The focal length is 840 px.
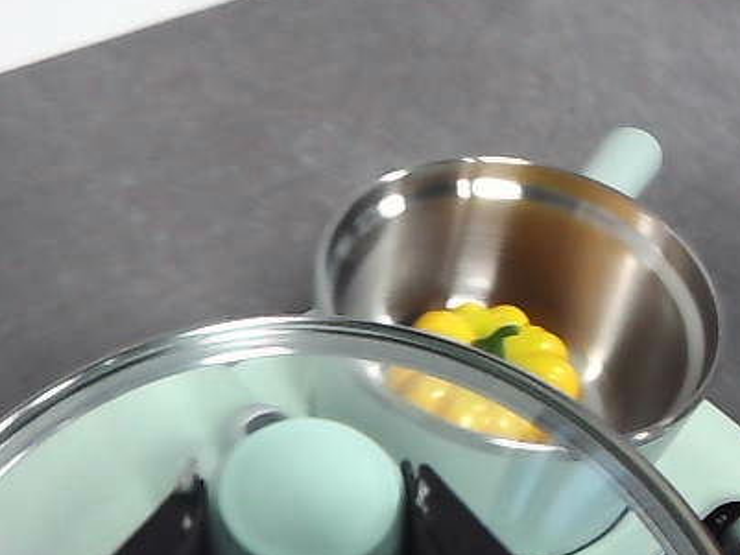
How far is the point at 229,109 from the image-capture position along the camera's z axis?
641 millimetres

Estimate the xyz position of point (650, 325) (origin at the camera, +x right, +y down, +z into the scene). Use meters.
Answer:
(0.121, 0.021, 0.374)

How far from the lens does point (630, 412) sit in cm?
37.2

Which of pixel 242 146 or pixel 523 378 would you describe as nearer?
pixel 523 378

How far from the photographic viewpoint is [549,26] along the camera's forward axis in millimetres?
770

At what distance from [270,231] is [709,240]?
0.973 ft

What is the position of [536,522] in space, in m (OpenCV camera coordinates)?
(0.062, 0.092, 0.319)

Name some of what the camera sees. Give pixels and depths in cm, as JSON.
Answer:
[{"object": "pumpkin", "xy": [537, 354], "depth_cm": 38.5}, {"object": "steel-rimmed lid", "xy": [37, 467], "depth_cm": 17.7}]

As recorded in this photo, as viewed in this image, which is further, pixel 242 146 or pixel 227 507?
pixel 242 146

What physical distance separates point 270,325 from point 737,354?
40.3 centimetres

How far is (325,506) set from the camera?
0.11 m

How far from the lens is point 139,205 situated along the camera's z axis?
55.6cm

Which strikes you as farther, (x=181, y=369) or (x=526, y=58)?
(x=526, y=58)

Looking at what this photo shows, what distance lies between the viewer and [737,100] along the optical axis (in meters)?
0.71

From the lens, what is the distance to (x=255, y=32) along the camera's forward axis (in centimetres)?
72.3

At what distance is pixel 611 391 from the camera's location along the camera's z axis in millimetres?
391

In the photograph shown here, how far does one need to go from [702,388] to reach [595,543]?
3.48 inches

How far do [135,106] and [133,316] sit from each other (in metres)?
0.21
